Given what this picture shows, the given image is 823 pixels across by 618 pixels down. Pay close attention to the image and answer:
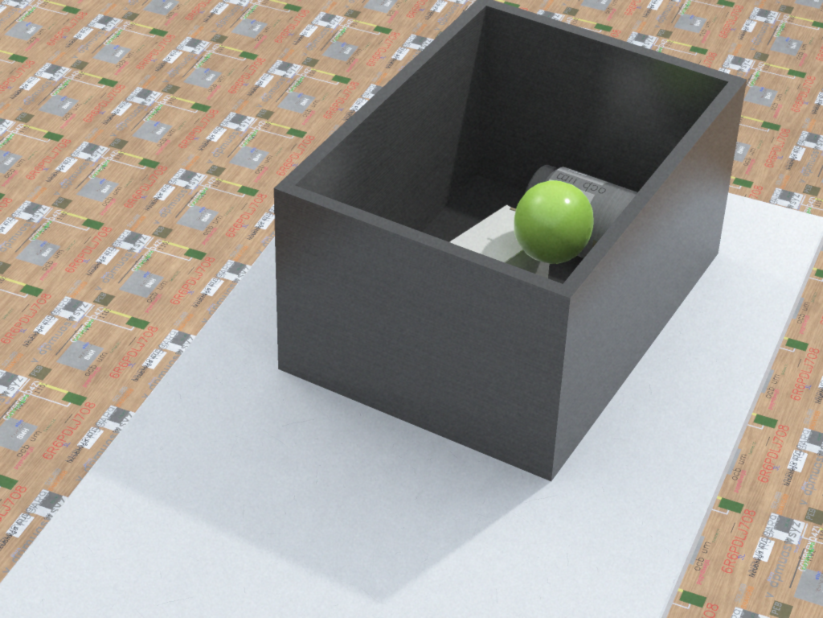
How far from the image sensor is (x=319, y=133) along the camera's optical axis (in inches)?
135.96

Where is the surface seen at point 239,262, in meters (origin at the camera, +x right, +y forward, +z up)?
(-0.285, 3.160, 0.077)

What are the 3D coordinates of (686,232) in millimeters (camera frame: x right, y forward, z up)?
(273, 1884, 75)

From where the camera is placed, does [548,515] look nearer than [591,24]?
Yes

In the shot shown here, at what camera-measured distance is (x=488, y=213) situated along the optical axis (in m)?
2.067

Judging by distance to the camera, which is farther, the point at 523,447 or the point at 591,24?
the point at 591,24

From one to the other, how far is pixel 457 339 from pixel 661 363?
27.2cm

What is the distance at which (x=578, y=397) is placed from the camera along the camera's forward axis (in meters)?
1.742

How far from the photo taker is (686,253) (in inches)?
75.23

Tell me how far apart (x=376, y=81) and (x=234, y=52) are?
0.289 m

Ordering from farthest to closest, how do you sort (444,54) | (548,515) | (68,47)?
(68,47), (444,54), (548,515)

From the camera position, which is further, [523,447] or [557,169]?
[557,169]

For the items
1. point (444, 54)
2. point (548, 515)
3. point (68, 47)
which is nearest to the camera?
point (548, 515)

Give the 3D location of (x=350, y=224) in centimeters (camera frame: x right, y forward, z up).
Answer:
(-5.5, 170.3, 7.6)

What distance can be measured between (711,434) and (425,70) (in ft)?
1.506

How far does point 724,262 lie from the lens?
2017mm

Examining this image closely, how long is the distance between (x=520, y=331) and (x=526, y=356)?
0.088 feet

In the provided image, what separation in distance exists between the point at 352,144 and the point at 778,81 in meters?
1.988

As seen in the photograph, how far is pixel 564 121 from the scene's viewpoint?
201.6cm

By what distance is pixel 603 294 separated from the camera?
5.585 ft

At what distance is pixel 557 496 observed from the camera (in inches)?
68.65

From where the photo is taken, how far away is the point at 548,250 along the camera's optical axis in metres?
1.848

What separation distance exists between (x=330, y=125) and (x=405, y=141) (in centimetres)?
157.3
